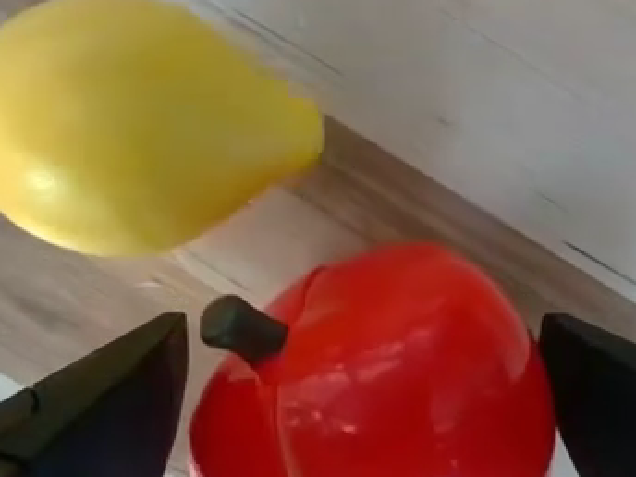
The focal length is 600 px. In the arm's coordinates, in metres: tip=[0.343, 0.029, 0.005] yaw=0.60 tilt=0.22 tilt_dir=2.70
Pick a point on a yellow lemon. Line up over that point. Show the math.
Yellow lemon: at (119, 126)
Spot straight below the gripper: (378, 344)
Gap right in the image ≈ -0.037 m
Gap up in the image ≈ 0.040 m
Image right, in the arm's axes = (cos(yaw), sin(yaw)) = (cos(0.60), sin(0.60)) = (0.825, 0.565)
Image up, in the arm's axes = (-sin(yaw), cos(yaw)) = (-0.565, 0.825)
Move = gap right × image right + gap up × image up = -0.037 × (0.825, 0.565) + 0.040 × (-0.565, 0.825) = (-0.053, 0.012) m
Target = tip + move = (0.343, 0.029) + (-0.053, 0.012) = (0.290, 0.041) m
Length of the move = √((-0.053)² + 0.012²) = 0.054 m
Lined up to begin with (within 0.02 m)? 0.054 ≥ 0.02, so no
